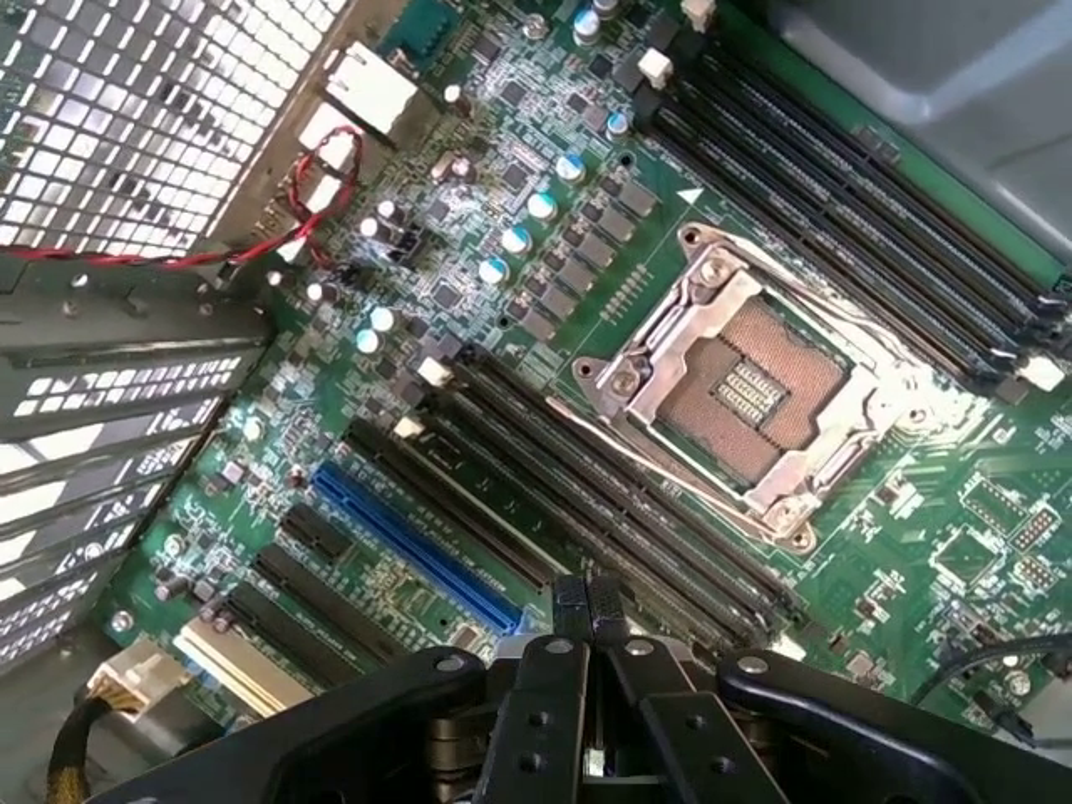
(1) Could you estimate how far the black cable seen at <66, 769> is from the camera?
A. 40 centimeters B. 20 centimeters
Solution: B
